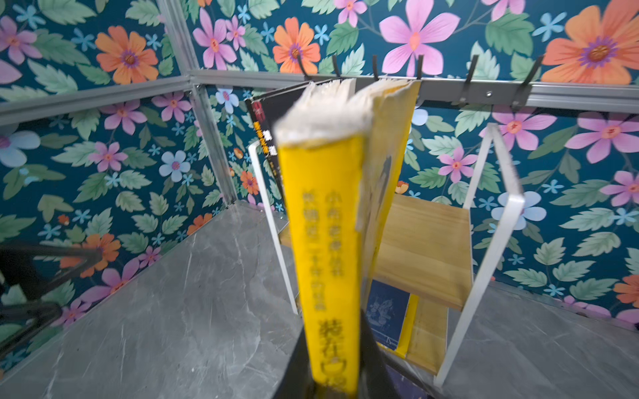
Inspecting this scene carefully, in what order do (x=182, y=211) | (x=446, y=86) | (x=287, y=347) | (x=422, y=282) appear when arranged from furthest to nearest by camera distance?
(x=182, y=211) → (x=287, y=347) → (x=446, y=86) → (x=422, y=282)

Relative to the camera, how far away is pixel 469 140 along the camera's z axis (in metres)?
0.444

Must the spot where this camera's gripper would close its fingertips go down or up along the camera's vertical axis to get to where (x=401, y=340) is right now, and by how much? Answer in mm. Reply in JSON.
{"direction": "down", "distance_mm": 188}

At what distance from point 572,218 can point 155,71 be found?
0.990 meters

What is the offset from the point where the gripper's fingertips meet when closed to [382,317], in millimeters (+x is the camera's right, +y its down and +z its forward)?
(88, 159, 308)

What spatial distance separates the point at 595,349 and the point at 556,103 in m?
0.432

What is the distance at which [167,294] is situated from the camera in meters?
0.530

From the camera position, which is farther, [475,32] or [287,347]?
[287,347]

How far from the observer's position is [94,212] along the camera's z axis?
1.739 feet

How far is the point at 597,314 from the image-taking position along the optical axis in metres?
0.478

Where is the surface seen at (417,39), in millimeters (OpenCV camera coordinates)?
(146, -252, 397)

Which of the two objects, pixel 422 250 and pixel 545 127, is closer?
pixel 422 250

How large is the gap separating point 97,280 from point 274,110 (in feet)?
2.184

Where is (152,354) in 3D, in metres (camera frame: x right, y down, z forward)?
(-0.347, 0.290, 0.428)

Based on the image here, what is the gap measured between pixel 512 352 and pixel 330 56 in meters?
0.642

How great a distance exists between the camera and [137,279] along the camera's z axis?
0.566 meters

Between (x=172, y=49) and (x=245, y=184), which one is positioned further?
(x=245, y=184)

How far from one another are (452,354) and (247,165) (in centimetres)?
69.3

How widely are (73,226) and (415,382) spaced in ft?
2.525

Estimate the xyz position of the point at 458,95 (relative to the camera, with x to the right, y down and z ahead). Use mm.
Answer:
(209, -153, 381)

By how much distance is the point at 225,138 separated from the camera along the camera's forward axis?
738 millimetres

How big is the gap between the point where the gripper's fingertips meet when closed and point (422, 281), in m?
0.244

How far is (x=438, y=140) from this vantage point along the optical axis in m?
0.468

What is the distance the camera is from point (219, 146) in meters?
0.762

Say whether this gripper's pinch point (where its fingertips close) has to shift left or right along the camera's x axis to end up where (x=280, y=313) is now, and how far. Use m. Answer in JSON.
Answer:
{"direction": "left", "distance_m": 0.114}

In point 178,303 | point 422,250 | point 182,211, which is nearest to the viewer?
point 422,250

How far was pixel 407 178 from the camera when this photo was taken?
0.536m
